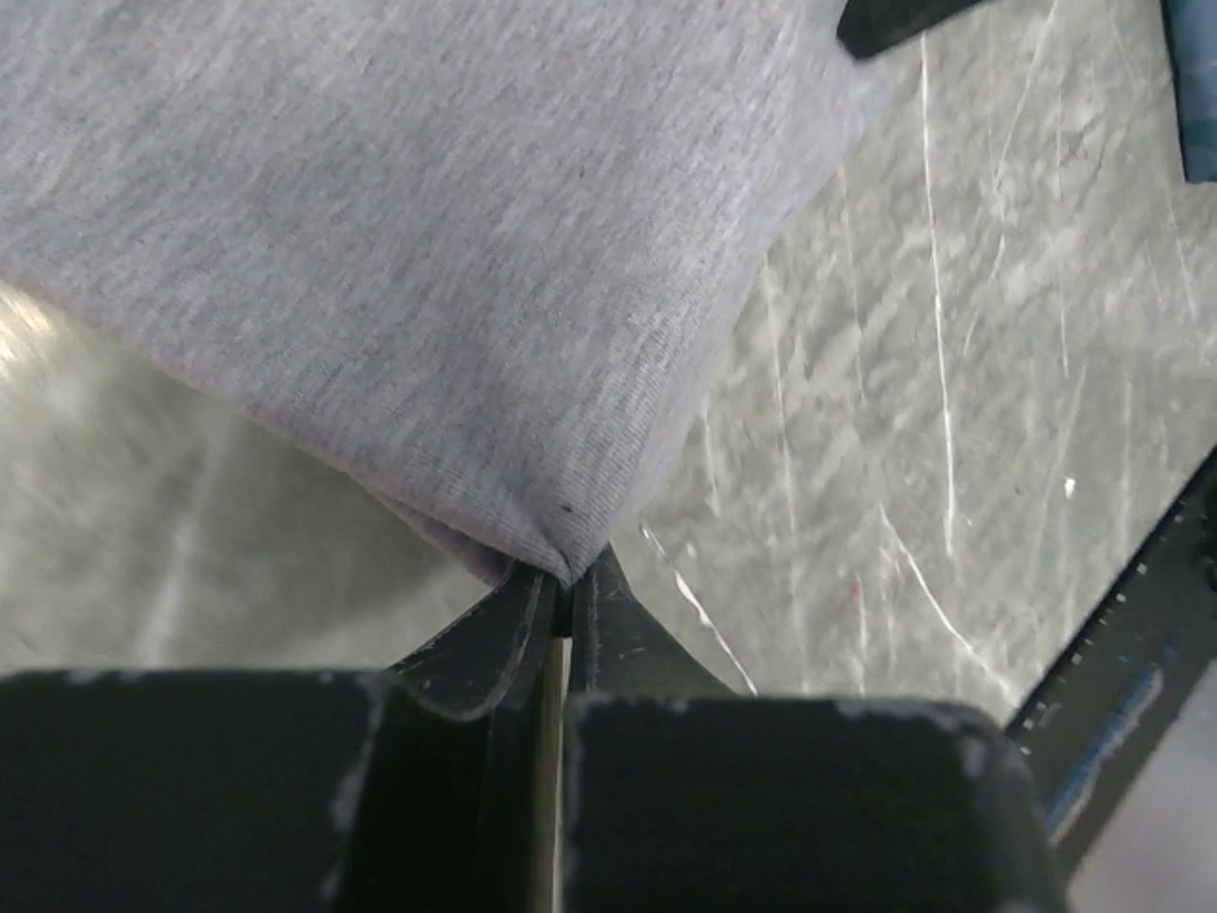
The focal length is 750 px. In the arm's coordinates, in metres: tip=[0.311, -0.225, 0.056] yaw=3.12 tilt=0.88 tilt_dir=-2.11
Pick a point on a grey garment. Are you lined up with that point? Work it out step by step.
Grey garment: pixel (449, 236)
Spot straight below the gripper: (493, 507)
Gap right in the image ≈ -0.014 m
Gap up in the image ≈ 0.063 m
Image right, in the arm's axes = (cos(yaw), sin(yaw)) = (cos(3.12), sin(3.12)) = (-1.000, 0.022)
Image up, in the arm's axes = (-sin(yaw), cos(yaw)) = (-0.022, -1.000)
Move = gap right × image right + gap up × image up = -0.014 × (-1.000, 0.022) + 0.063 × (-0.022, -1.000) = (0.013, -0.063) m
Goal = tip + move = (0.311, -0.225) + (0.013, -0.063) = (0.324, -0.288) m
Length of the move = √(0.013² + (-0.063)²) = 0.064 m
Lined up (within 0.02 m)? 0.064 ≥ 0.02, so no
